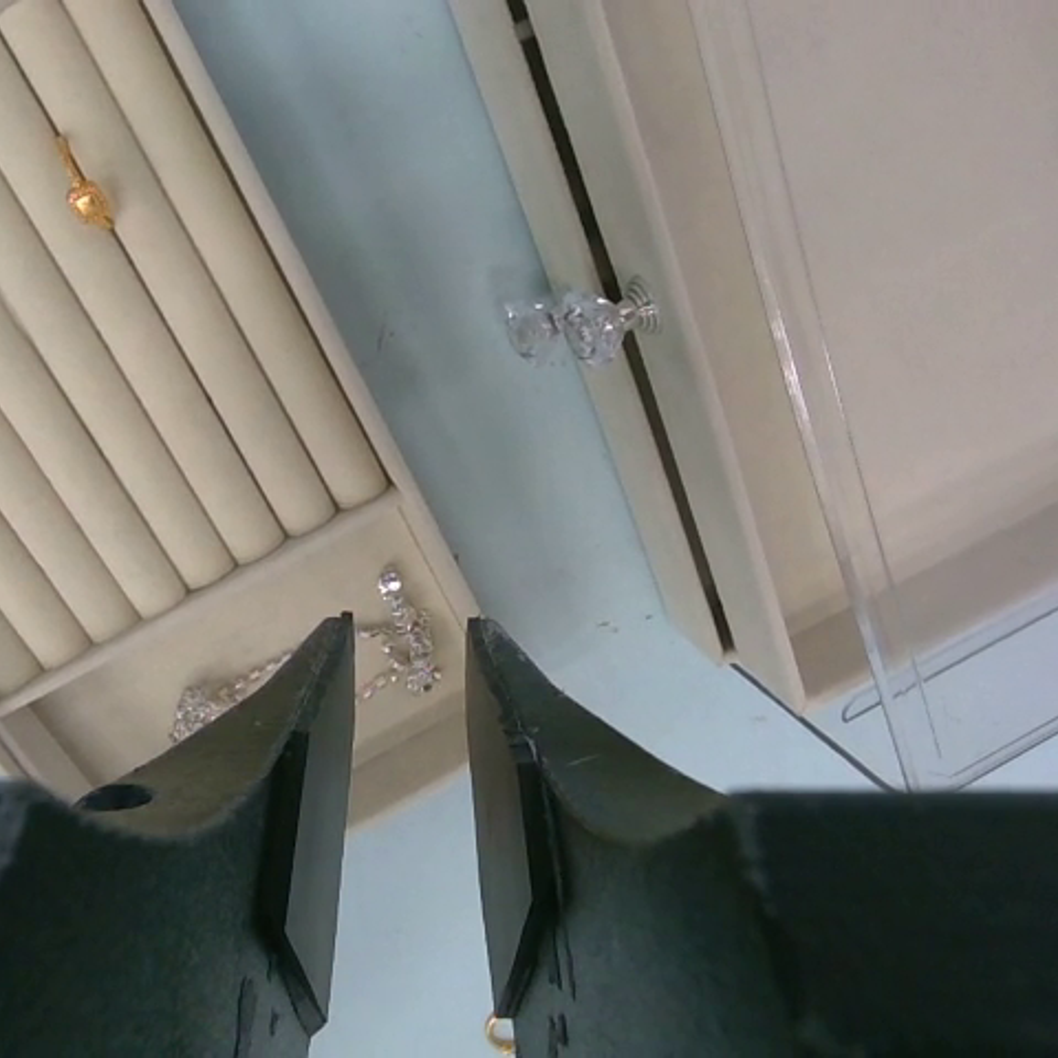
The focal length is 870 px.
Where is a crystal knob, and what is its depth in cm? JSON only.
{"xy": [594, 325], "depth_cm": 19.2}
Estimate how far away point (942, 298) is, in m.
0.222
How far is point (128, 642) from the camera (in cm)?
22.9
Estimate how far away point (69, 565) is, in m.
0.225
